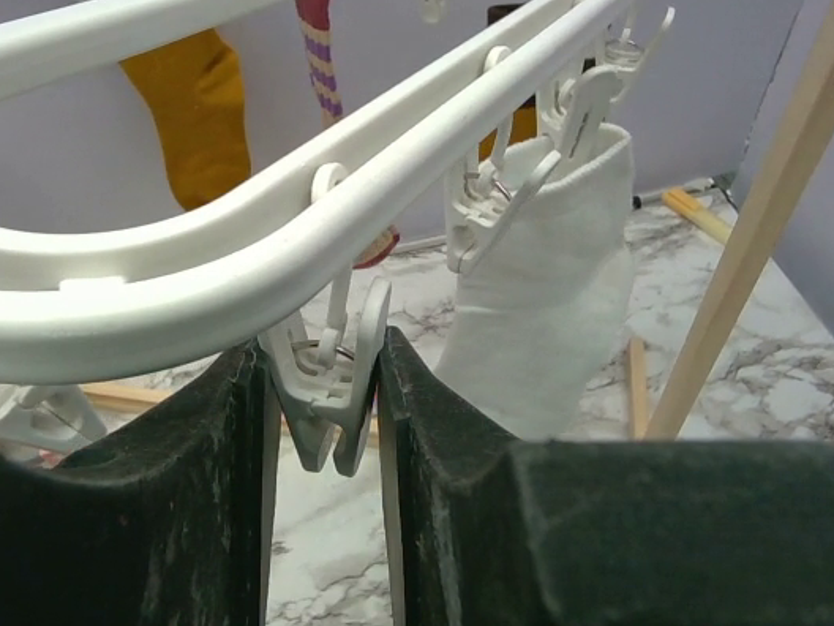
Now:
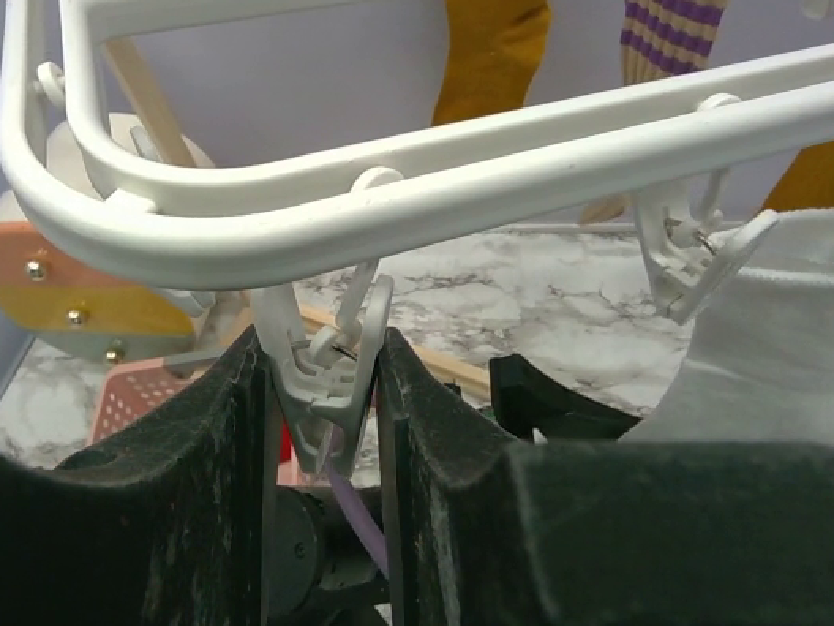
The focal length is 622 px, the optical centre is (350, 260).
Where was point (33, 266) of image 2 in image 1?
out of view
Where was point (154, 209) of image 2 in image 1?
moved
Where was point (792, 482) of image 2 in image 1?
on the gripper
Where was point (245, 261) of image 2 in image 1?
moved
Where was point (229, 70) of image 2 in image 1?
out of view
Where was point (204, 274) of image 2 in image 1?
moved
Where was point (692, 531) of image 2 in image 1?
on the gripper
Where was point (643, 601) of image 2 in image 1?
on the gripper
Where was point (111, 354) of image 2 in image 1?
out of view
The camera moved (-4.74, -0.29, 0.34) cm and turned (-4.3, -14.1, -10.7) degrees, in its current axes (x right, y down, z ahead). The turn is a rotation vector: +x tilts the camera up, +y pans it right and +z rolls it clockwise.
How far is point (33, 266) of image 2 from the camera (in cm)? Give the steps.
Same point in image 1: out of view, so can't triangulate
Depth ≈ 57.1 cm
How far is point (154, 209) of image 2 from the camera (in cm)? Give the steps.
Same point in image 1: it moved, so can't triangulate
Depth ≈ 9.3 cm
